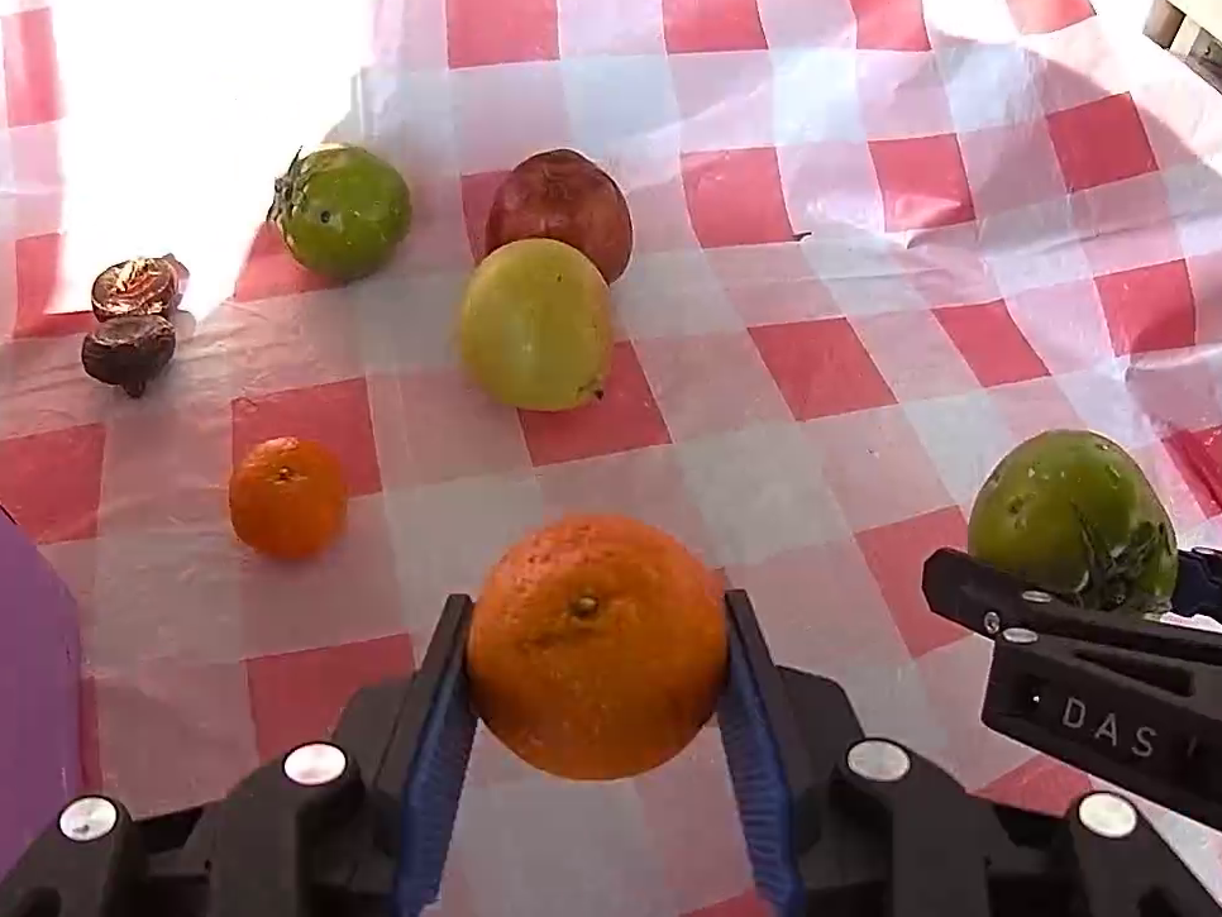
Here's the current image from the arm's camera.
(1) width check, the yellow fruit @ column 536, row 304 vs 1in: is it wider
A. Yes
B. No
Solution: A.
(2) Estimate the distance from the camera to the smaller green fruit @ column 339, row 201.
A. 11.3in
B. 5.6in
Solution: A.
(3) how wide the orange @ column 600, row 641 is?
A. 0.4in
B. 0.2in
C. 0.8in
D. 1.4in
Solution: D.
(4) Out of the orange @ column 600, row 641 and the dark wrinkled fruit @ column 129, row 350, which one is the farther away?
A. the orange
B. the dark wrinkled fruit
Solution: B.
